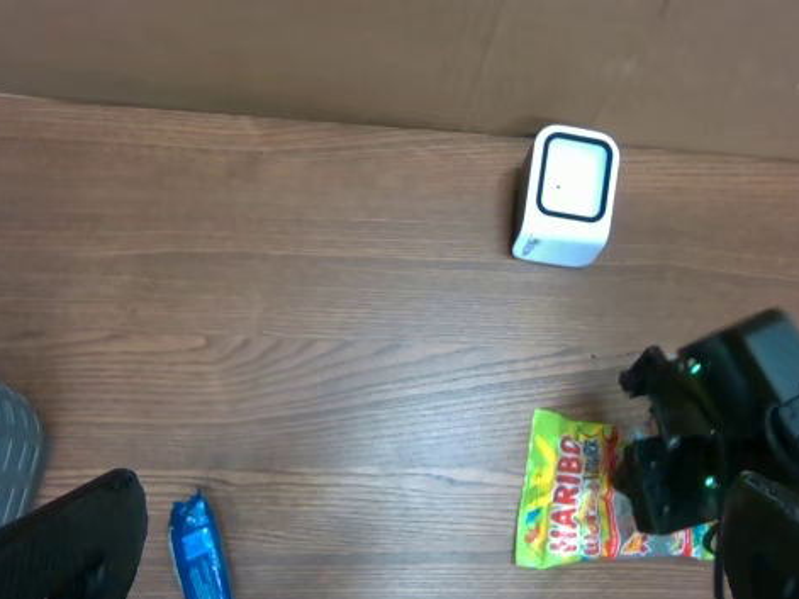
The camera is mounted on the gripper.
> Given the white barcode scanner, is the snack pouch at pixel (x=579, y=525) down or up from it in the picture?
Down
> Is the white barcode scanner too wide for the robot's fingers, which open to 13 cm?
No
